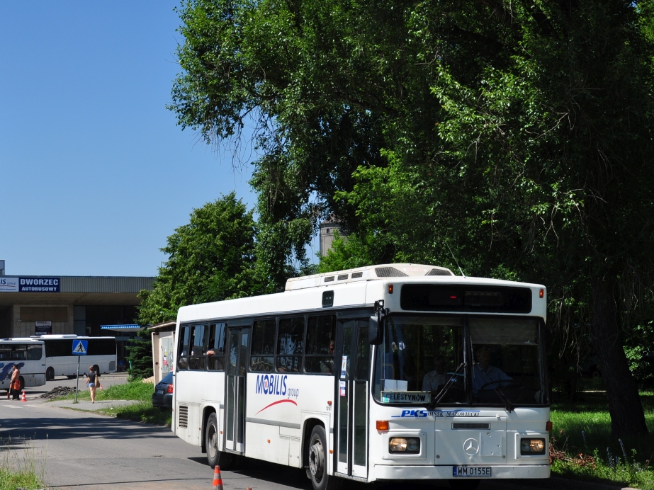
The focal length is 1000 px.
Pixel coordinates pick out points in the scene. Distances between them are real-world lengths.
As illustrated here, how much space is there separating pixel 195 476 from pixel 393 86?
34.7 feet

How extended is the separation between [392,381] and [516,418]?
168cm

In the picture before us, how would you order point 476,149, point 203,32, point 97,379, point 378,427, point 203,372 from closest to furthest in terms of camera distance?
point 378,427 → point 476,149 → point 203,372 → point 203,32 → point 97,379

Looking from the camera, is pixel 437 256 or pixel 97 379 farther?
pixel 97 379

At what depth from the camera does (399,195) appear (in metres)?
21.1

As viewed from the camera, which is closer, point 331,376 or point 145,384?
point 331,376

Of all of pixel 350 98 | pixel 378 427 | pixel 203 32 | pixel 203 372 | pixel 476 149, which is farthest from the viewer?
pixel 203 32

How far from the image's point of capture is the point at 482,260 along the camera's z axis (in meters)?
17.8

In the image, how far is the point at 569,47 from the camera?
578 inches

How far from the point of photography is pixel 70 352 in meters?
73.4

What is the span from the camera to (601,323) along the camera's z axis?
1667cm

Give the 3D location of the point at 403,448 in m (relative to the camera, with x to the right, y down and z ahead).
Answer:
(0.92, 2.46, 12.05)

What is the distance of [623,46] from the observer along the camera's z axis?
1504cm

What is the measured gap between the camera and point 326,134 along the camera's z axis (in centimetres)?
3033

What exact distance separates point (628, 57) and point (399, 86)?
7.26 metres

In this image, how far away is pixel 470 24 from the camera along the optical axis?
17610 millimetres

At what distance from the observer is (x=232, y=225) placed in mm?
64352

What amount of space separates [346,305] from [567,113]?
414 cm

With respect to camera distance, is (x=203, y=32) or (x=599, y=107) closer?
(x=599, y=107)

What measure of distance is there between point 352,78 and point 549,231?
37.9ft

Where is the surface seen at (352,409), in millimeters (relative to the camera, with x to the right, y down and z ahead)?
(326, 2111, 12790)

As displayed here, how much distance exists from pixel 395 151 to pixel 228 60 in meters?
11.3

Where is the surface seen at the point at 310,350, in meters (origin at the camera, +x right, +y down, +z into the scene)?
(-0.23, 1.51, 14.27)
